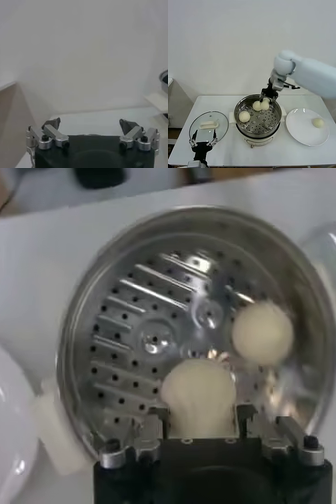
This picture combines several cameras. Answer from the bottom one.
Camera-to-surface at [56, 388] range?
Answer: 279 mm.
Find the depth of the surface at [86, 328].
Answer: 334 mm.
Guess how far the surface at [148, 223] is from the lens.
Answer: 281 mm.
Which is nearer in depth, the surface at [208, 245] or the surface at [139, 231]?
Answer: The surface at [139, 231].
